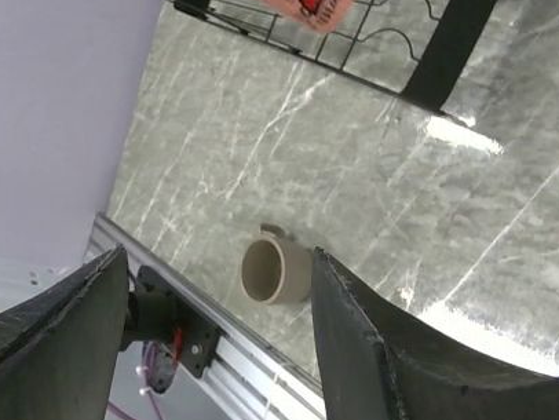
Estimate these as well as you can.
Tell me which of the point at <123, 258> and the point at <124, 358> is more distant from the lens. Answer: The point at <124, 358>
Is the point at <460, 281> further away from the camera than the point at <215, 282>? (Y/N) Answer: N
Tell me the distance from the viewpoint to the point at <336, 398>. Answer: 107 millimetres
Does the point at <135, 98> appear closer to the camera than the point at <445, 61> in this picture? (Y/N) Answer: N
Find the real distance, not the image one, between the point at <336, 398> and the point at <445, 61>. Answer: 353 millimetres
